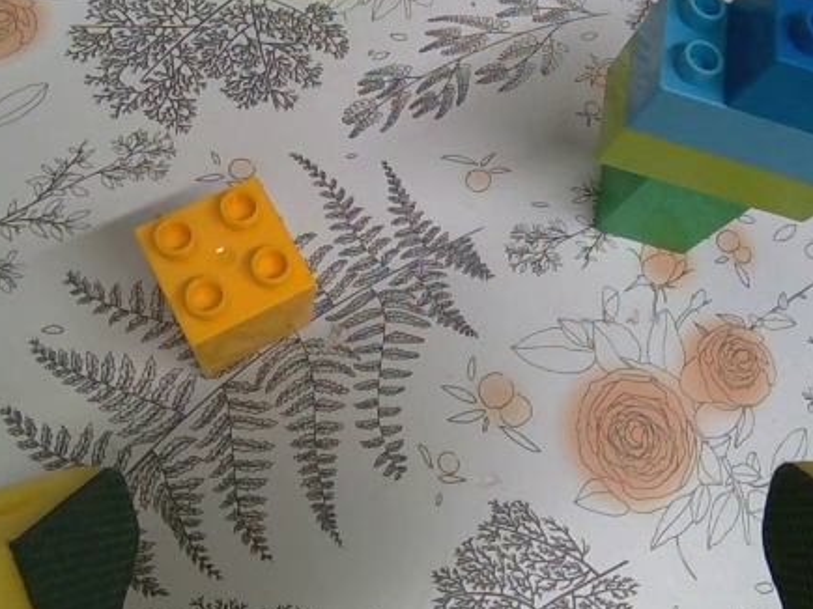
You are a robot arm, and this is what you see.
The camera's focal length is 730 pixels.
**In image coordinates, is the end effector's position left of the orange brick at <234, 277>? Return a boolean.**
False

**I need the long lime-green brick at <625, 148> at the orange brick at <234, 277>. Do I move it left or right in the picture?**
Left.

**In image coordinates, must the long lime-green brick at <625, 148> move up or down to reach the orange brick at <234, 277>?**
Down.

